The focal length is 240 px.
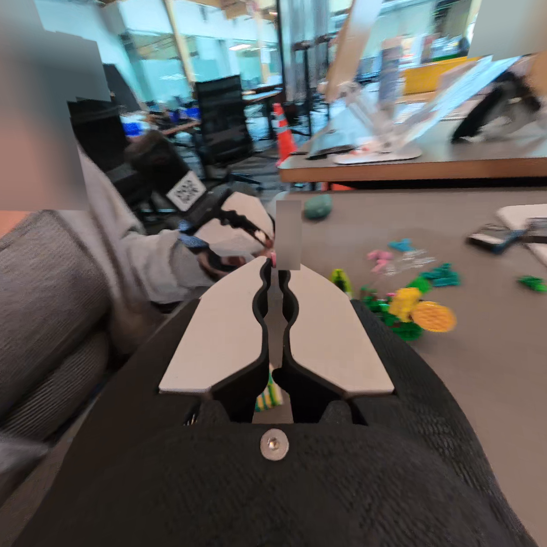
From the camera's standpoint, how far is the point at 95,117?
1386mm

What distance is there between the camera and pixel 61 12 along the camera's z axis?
398.5 cm

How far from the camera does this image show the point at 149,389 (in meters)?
0.064

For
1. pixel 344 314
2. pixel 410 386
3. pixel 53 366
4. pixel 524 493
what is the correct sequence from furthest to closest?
pixel 53 366, pixel 524 493, pixel 344 314, pixel 410 386

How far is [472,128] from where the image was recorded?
503 mm

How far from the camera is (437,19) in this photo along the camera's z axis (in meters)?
4.375

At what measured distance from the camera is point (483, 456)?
0.051 meters

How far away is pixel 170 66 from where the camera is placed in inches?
197.66

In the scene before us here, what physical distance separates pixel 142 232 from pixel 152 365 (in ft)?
1.511

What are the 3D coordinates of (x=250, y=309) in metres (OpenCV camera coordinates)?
(-0.009, 0.013, 0.090)

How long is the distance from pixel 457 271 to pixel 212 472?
0.343 m

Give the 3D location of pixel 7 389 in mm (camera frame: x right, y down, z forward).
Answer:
(-244, 107, 227)

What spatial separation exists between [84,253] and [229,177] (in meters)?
2.773

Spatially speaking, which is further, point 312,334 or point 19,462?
point 19,462

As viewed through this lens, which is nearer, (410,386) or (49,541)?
(49,541)

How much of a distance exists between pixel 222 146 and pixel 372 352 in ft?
8.377

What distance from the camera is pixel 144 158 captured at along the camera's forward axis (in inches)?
9.22

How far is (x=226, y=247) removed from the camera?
0.208 m

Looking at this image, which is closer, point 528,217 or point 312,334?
point 312,334

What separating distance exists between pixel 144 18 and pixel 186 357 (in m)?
7.017

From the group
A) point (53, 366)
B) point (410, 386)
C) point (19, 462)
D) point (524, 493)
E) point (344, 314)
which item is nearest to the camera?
point (410, 386)

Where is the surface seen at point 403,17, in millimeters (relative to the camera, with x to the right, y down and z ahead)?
(2398, -4706, 4514)

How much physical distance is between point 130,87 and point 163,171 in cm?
292.0
